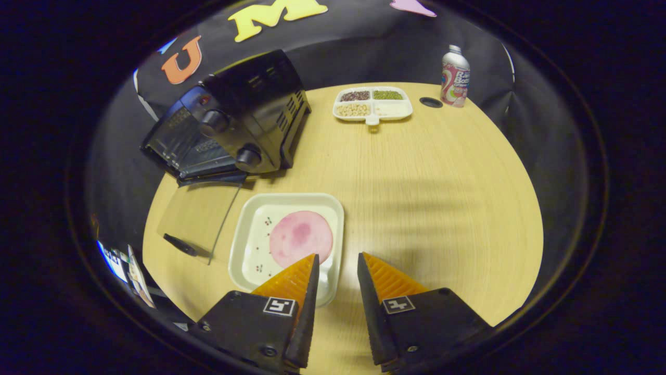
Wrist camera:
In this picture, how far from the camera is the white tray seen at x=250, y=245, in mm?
198 mm

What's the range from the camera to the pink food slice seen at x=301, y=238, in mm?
182 mm

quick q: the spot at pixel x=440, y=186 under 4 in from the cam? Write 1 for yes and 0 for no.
0

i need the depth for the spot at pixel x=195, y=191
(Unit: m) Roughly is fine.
0.32 m

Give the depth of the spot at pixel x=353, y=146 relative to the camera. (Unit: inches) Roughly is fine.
10 in

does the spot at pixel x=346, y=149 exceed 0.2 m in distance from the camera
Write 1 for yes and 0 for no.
1

